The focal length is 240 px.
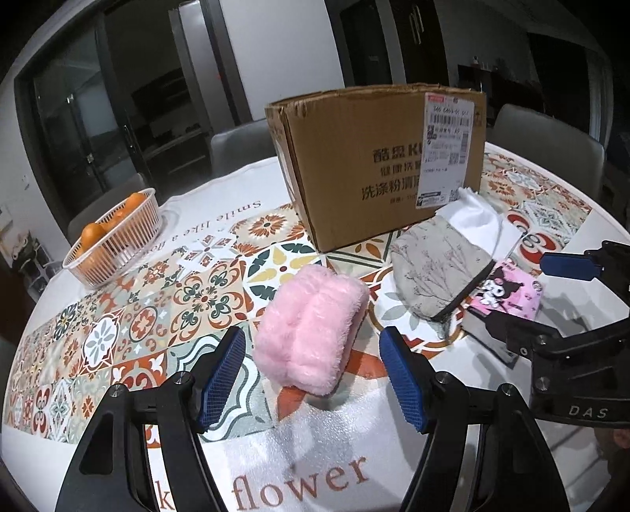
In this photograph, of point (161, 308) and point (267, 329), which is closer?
point (267, 329)

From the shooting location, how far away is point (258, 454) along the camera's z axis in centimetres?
11.8

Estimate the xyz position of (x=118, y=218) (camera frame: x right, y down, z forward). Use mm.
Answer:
(-406, -104, 381)

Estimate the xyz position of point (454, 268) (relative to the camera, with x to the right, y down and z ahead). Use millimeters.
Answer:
(121, 0, 180)

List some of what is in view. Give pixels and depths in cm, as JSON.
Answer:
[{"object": "round table", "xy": [295, 465], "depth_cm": 11.0}, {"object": "fluffy pink pouch", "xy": [311, 327], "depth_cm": 13.2}]

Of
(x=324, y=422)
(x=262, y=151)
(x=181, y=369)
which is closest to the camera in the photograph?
(x=324, y=422)

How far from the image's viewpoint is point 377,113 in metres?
0.16

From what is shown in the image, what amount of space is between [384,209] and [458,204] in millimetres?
96

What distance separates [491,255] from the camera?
0.19 meters

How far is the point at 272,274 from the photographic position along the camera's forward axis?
0.24m

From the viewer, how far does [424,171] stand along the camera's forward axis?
210 mm

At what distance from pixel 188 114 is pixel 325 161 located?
11.434 ft

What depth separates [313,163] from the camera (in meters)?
0.18

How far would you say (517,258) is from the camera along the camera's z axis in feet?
0.60

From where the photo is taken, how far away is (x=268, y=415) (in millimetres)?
138

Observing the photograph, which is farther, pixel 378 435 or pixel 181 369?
pixel 181 369

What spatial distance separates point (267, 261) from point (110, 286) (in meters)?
0.30

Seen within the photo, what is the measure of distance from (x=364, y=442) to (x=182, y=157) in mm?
3405
